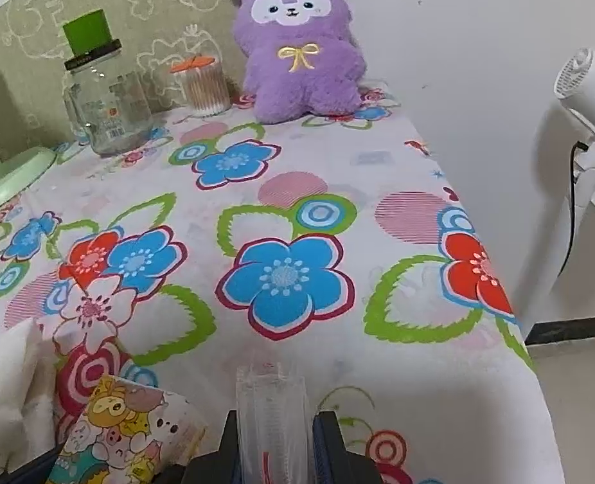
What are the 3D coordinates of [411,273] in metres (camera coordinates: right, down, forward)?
(0.066, 0.017, 0.222)

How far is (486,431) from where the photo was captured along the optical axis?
0.142m

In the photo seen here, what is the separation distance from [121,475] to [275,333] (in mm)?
107

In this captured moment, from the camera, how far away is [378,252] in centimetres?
24.1

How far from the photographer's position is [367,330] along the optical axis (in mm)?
195

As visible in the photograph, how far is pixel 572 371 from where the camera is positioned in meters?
0.879

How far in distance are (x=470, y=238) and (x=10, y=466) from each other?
29.5 centimetres

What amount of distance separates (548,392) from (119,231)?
3.468 ft

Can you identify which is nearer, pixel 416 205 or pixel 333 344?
pixel 333 344

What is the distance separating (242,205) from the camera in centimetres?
30.2

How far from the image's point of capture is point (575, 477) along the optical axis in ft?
2.157

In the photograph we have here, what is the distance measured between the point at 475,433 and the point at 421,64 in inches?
20.78

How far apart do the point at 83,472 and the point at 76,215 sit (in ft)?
0.974

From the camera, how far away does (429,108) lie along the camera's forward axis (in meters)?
0.569

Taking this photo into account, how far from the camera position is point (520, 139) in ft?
1.926

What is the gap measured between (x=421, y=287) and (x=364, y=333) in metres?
0.046

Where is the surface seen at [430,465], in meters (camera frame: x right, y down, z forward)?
(0.056, 0.088, 0.135)

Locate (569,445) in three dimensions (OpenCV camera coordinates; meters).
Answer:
(0.702, 0.464, 0.725)

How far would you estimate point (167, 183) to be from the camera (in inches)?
14.05

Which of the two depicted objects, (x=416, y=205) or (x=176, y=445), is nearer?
(x=176, y=445)

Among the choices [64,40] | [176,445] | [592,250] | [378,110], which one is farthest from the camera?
[592,250]

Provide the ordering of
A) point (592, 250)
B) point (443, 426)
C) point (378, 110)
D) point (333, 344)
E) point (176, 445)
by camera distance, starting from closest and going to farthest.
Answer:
1. point (176, 445)
2. point (443, 426)
3. point (333, 344)
4. point (378, 110)
5. point (592, 250)

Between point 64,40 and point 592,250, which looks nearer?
point 64,40
